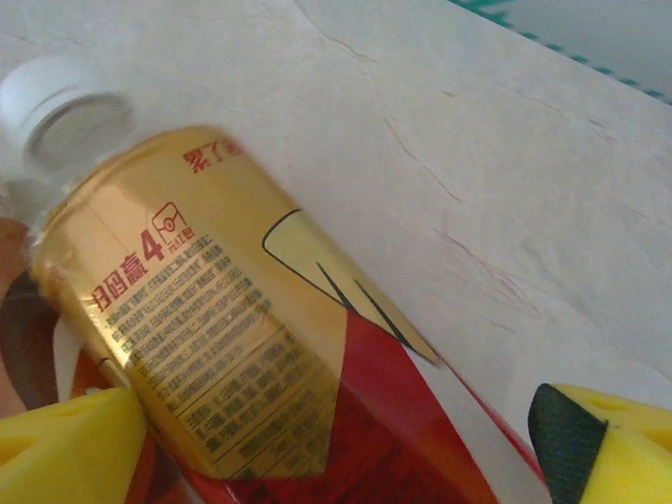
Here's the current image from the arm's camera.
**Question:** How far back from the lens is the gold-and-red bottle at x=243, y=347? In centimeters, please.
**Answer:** About 8.4cm

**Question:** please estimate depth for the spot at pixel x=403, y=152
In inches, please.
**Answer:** About 6.3in

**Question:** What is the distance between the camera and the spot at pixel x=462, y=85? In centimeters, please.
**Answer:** About 16.5cm

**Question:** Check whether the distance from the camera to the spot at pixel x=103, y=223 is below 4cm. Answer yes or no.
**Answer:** No

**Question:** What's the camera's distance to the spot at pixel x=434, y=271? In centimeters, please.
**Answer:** About 15.6cm

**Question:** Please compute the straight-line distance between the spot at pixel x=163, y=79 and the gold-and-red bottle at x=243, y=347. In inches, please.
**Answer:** About 4.7in

